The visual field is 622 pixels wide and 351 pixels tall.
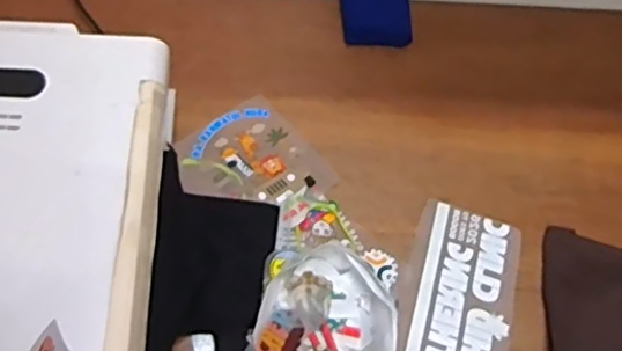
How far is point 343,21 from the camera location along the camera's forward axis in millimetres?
1080

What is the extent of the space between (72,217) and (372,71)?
0.549 meters

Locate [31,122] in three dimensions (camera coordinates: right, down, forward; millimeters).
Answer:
(-333, -63, 739)

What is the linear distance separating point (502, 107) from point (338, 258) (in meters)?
0.384

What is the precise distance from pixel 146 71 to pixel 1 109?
0.592 feet

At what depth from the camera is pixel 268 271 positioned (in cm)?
86.1

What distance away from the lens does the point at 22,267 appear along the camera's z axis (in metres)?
0.666

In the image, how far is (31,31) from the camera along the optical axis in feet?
2.607

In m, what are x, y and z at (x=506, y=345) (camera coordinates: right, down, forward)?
(0.243, 0.214, 0.886)

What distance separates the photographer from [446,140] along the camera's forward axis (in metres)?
1.019

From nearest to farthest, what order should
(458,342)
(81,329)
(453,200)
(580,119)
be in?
(81,329) → (458,342) → (453,200) → (580,119)

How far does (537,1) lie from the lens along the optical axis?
3.772 feet

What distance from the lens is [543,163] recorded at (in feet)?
3.358

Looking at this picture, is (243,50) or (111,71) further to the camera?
(243,50)

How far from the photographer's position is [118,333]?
2.161ft

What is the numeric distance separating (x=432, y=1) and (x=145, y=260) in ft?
2.297

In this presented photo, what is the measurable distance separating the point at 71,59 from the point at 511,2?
752mm

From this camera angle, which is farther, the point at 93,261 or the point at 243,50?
the point at 243,50

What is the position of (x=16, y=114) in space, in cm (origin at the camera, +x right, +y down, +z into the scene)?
(-35.3, -7.3, 74.1)

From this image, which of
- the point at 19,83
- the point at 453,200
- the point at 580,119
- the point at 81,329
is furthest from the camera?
the point at 580,119

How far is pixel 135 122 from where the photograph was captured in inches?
29.71

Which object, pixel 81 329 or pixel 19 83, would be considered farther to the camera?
pixel 19 83

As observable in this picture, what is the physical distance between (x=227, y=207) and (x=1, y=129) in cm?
31.8
